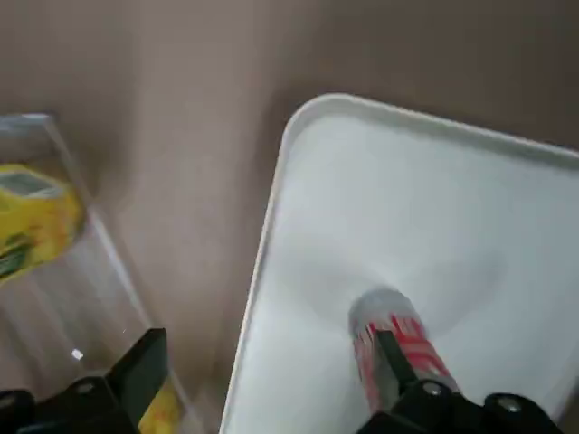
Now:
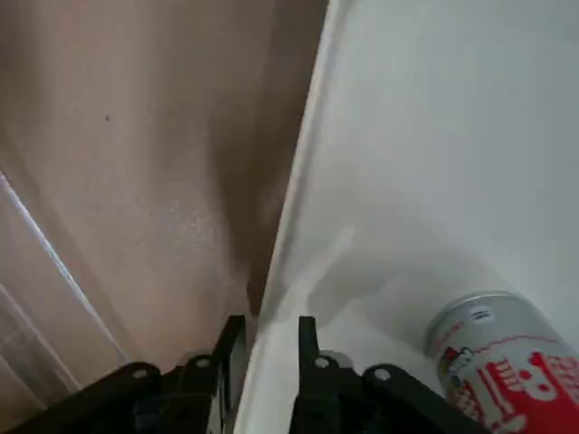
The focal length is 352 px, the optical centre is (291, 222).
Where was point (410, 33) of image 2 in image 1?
[324, 148]
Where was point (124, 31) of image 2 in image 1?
[173, 143]
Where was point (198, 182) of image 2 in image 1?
[209, 224]
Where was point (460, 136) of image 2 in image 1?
[356, 199]
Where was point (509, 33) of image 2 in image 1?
[374, 149]
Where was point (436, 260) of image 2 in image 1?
[350, 270]
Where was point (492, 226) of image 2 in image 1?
[380, 250]
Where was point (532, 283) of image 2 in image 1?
[407, 284]
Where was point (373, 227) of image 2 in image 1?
[312, 251]
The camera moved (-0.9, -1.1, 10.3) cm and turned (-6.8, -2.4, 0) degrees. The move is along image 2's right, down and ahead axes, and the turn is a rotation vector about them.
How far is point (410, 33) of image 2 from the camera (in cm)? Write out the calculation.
Same point in image 1: (324, 148)
Lens distortion: small
Without the rotation = (324, 148) rotated by (6.8, 2.4, 0) degrees = (340, 103)
Shift in x = 340 - 410 = -70 px
Pixels from centre = 340 - 291 = 49 px
Depth = (focal length * move right - pixels from centre * move ahead) / shift = (352 * (-0.9) - 49 * 10.3) / (-70) = (-316.8 - 504.7) / (-70) = -821.5 / (-70) = 11.7 cm
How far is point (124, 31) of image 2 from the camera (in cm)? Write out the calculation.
Same point in image 1: (173, 143)
Lens distortion: small
Without the rotation = (173, 143) rotated by (6.8, 2.4, 0) degrees = (185, 99)
Shift in y = 99 - 31 = 68 px
Pixels from centre = 99 - 222 = -123 px
Depth = (focal length * move down - pixels from centre * move ahead) / shift = (352 * (-1.1) - (-123) * 10.3) / 68 = (-387.2 - (-1266.9)) / 68 = 879.7 / 68 = 12.9 cm
